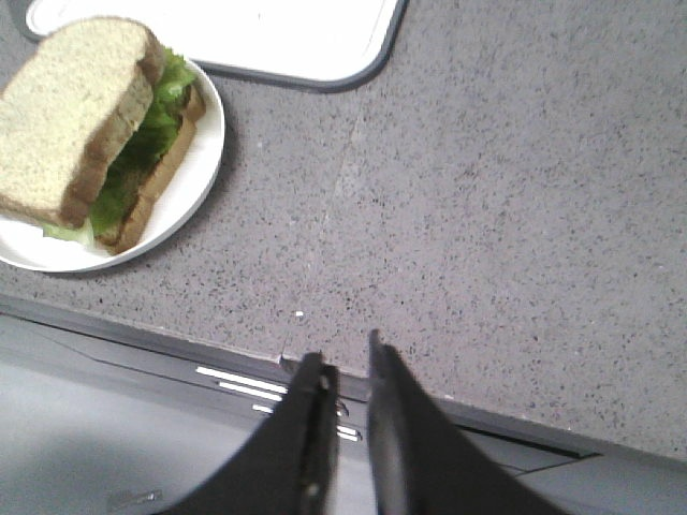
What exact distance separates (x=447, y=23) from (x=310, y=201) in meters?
0.181

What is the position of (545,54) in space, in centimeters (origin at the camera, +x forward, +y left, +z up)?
(38.1, -14.7, 13.7)

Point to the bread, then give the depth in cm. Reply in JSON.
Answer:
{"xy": [70, 113], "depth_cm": 31.0}

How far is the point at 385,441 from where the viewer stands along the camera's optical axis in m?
0.095

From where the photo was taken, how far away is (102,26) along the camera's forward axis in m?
0.342

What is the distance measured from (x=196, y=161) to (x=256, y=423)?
0.303 metres

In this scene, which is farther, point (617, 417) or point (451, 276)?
point (451, 276)

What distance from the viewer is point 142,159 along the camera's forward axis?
34.3 cm

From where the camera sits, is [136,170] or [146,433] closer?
[136,170]

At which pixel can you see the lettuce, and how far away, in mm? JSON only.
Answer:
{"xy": [145, 141], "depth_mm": 345}

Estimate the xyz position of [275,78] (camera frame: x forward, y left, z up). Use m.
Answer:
(0.387, 0.047, 0.122)

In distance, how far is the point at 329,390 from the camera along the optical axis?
0.348 feet

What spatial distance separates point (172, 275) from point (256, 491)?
0.280 metres

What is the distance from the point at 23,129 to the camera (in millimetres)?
318

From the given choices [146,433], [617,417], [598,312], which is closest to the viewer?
[617,417]

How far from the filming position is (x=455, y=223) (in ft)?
1.081

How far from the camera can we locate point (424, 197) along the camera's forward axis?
0.340 m

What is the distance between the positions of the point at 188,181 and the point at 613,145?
27.8 cm

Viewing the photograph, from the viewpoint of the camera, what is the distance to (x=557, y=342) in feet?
0.958
